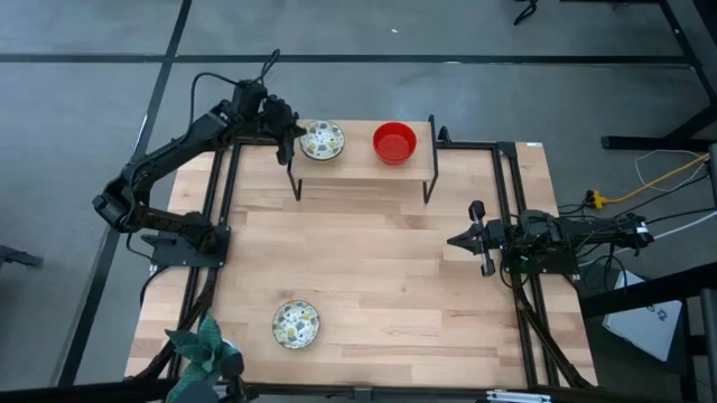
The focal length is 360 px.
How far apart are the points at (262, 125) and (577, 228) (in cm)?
79.5
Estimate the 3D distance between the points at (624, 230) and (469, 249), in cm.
36.1
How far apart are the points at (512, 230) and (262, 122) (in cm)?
65.4
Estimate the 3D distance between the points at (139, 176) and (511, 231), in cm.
81.3
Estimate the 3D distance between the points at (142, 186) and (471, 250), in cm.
74.6
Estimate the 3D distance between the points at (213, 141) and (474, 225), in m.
0.63
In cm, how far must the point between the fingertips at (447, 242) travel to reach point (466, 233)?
5.2
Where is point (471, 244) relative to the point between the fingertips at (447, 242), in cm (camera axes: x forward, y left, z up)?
-2.4, -5.2, -0.3
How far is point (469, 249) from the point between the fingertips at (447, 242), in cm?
6.0
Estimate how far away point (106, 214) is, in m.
0.68
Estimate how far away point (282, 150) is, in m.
0.86
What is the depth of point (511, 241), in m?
0.86
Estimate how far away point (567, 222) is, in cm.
86.6
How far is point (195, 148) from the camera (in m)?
0.74
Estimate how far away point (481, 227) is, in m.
0.88
